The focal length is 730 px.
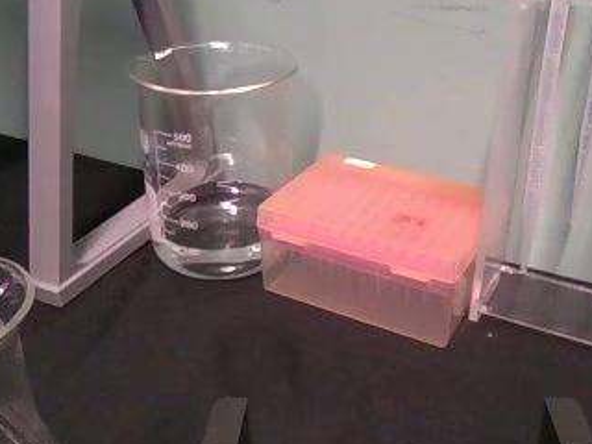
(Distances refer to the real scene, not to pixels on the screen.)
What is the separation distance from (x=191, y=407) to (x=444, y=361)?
0.124m

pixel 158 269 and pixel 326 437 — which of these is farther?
pixel 158 269

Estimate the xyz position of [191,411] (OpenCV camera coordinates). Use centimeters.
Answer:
(-4.7, 8.6, 33.9)

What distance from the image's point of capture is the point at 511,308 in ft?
1.293

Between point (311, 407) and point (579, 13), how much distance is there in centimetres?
23.1

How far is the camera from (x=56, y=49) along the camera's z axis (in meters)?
0.365

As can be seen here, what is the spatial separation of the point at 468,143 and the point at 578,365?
139mm

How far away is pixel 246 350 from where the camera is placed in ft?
1.227

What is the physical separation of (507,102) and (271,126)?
126 millimetres

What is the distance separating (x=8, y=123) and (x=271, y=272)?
316mm

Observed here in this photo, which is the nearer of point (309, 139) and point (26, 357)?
point (26, 357)

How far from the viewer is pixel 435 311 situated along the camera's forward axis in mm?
363

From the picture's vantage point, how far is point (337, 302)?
394mm

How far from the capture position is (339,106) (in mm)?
449

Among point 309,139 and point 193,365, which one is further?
point 309,139

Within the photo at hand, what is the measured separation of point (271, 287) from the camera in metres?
0.414

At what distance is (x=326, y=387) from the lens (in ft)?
1.146

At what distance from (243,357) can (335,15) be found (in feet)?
0.664

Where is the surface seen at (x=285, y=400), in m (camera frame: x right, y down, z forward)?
(-0.004, 0.083, 0.343)

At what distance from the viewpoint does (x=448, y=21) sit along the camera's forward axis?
39.1 cm

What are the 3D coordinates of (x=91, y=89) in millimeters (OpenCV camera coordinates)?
(-149, -97, 545)
